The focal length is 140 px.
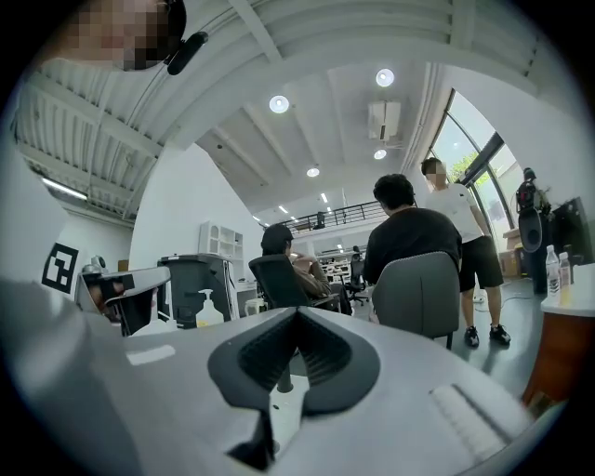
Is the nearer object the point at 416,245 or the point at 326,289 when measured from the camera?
the point at 416,245

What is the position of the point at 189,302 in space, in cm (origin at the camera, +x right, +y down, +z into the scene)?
(-84.7, 50.8, 86.7)

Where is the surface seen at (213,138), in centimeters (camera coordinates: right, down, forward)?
(-304.8, -360.2, 394.7)

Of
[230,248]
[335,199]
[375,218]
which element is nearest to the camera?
[230,248]

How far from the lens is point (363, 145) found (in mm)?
4412

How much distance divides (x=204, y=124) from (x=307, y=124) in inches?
167.44

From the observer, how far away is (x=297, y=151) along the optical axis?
198.36 inches

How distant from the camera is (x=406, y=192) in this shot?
2.030 feet

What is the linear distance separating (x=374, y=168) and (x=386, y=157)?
2.358 ft

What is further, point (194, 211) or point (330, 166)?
point (330, 166)

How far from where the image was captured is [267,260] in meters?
0.85

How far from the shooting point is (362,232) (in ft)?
18.62

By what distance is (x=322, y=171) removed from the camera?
575.2cm

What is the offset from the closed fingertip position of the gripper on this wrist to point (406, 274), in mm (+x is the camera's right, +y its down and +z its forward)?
(430, 91, 345)

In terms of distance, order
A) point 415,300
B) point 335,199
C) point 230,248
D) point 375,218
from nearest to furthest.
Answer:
point 415,300
point 230,248
point 375,218
point 335,199

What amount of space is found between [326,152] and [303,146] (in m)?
0.94

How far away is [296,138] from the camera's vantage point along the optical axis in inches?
180.37

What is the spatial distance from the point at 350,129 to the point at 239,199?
4.35 meters

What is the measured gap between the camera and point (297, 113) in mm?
3649

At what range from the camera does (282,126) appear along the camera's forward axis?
13.611 feet

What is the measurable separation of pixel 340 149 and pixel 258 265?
5.64 meters

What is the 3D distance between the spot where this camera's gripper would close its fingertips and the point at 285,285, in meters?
0.78

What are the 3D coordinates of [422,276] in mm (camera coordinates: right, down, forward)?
(477, 149, 417)

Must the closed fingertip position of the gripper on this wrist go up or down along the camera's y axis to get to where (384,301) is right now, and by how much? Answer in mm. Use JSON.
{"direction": "down", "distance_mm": 229}

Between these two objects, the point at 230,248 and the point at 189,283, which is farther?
the point at 230,248

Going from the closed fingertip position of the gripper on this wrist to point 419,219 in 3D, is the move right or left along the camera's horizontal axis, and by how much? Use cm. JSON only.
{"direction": "right", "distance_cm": 55.0}

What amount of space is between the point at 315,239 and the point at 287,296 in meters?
5.38
